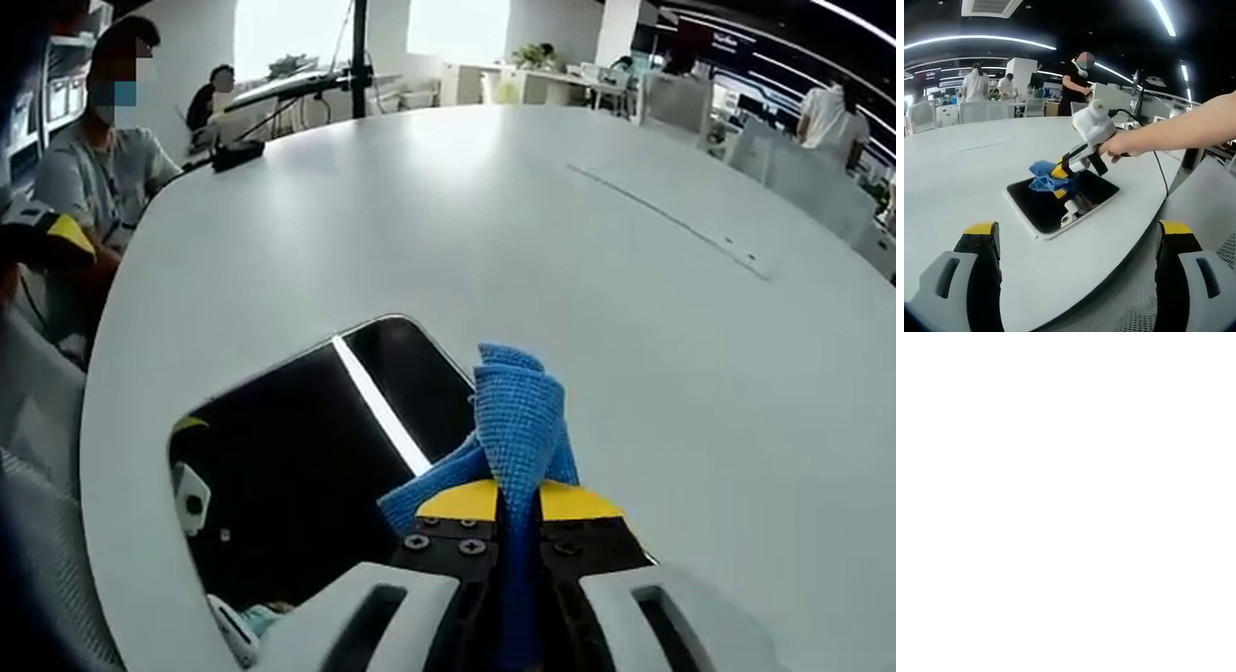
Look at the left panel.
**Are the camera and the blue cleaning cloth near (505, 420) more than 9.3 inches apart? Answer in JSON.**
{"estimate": false}

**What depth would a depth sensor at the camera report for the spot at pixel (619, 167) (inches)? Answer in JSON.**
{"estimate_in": 17}

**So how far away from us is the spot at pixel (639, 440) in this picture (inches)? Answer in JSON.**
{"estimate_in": 6}

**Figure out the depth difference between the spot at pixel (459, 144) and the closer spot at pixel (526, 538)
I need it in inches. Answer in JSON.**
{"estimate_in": 15}

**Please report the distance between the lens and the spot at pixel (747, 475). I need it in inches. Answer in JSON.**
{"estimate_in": 5}

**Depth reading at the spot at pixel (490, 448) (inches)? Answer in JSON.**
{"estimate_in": 4}

